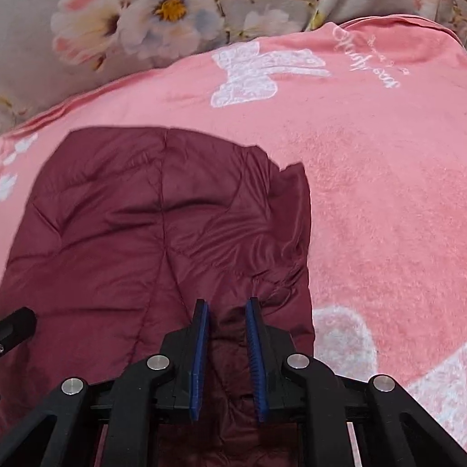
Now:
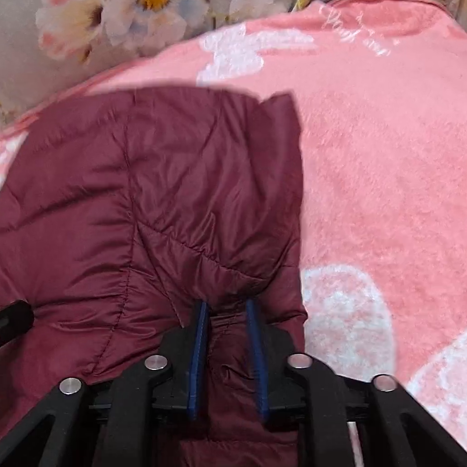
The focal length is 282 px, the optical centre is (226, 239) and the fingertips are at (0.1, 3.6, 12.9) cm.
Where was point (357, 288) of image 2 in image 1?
[351, 328]
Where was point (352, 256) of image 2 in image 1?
[349, 300]
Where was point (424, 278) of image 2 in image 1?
[406, 321]
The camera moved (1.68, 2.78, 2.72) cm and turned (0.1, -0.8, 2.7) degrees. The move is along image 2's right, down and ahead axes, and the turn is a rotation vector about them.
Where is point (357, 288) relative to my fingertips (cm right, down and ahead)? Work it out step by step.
In image 1: (351, 328)
Lens distortion: too large to triangulate
Depth by eye ≈ 13.6 cm
Right of the camera ≈ 6.9 cm
Down from the camera ≈ 2.6 cm
Offset = (right, down, depth) - fingertips = (6.9, 2.6, 13.6) - (0.1, 3.6, 12.9) = (6.8, -1.0, 0.7) cm
Between the fingers? no
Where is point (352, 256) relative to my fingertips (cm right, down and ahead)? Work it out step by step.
In image 1: (349, 300)
Lens distortion: too large to triangulate
Depth by eye ≈ 14.8 cm
Right of the camera ≈ 7.1 cm
Down from the camera ≈ 1.0 cm
Offset = (right, down, depth) - fingertips = (7.1, 1.0, 14.8) - (0.1, 3.6, 12.9) = (7.0, -2.6, 1.9) cm
Between the fingers? no
